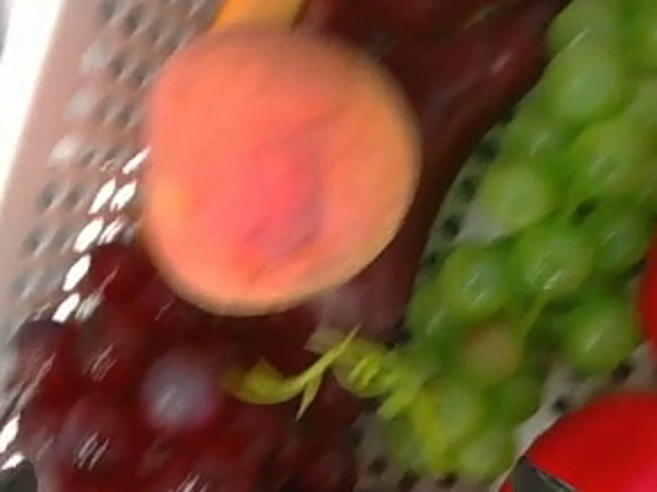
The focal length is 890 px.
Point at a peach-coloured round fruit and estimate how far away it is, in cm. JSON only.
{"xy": [283, 150], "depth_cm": 17.5}
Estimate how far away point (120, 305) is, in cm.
21.6
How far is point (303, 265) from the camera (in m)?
0.19
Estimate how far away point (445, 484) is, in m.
0.28
